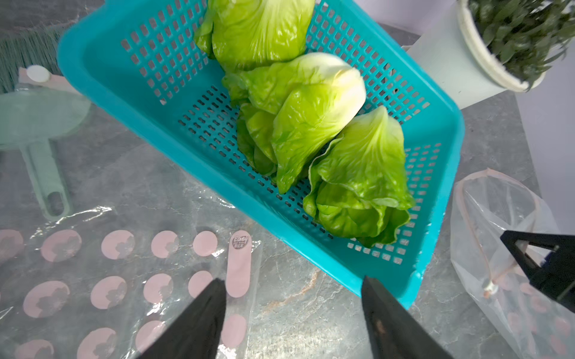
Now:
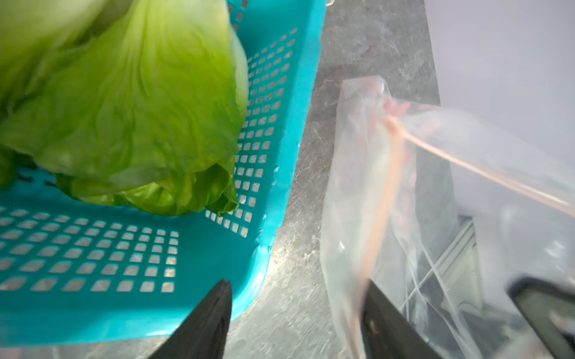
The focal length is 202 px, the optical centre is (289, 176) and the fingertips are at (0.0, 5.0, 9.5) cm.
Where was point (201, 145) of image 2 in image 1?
[404, 197]
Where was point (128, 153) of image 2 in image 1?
[382, 191]
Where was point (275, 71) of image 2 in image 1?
[420, 165]
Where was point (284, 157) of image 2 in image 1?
[435, 218]
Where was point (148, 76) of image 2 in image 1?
[381, 157]
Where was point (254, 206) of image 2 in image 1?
[407, 244]
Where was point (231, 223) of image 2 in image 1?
[381, 253]
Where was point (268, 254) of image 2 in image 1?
[420, 280]
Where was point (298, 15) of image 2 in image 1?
[442, 135]
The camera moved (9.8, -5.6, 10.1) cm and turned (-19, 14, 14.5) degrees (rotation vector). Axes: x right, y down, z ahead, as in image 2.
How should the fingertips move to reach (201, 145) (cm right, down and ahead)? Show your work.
Match in image 1: (404, 197)
Lens distortion: small
Without the rotation = (404, 197) rotated by (19, -14, -14.5) degrees = (342, 109)
Disparity in x = 342 - 201 = 141 px
Pixels from centre = 342 - 289 = 53 px
Depth = (focal length * move right - pixels from centre * move ahead) / disparity = (202 * 9.8 - 53 * 10.1) / 141 = (1979.6 - 535.3) / 141 = 1444.3 / 141 = 10.2 cm
Right of the camera = (x - centre x) * depth / focal length = (201 - 289) * 10.2 / 202 = -4.4 cm
Down from the camera = (y - centre y) * depth / focal length = (145 - 176) * 10.2 / 202 = -1.6 cm
Offset = (right, down, depth) - fingertips = (-4.4, -1.6, 10.2) - (0.0, 5.0, 9.5) = (-4.4, -6.6, 0.7) cm
Between the fingers? no
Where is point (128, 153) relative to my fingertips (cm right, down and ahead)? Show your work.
Match in image 1: (382, 191)
Lens distortion: small
Without the rotation = (382, 191) rotated by (19, -14, -14.5) degrees = (323, 107)
Disparity in x = 323 - 128 = 195 px
Pixels from centre = 323 - 289 = 34 px
Depth = (focal length * move right - pixels from centre * move ahead) / disparity = (202 * 9.8 - 34 * 10.1) / 195 = (1979.6 - 343.4) / 195 = 1636.2 / 195 = 8.4 cm
Right of the camera = (x - centre x) * depth / focal length = (128 - 289) * 8.4 / 202 = -6.7 cm
Down from the camera = (y - centre y) * depth / focal length = (153 - 176) * 8.4 / 202 = -1.0 cm
Offset = (right, down, depth) - fingertips = (-6.7, -1.0, 8.4) - (0.0, 5.0, 9.5) = (-6.7, -6.0, -1.1) cm
Between the fingers? no
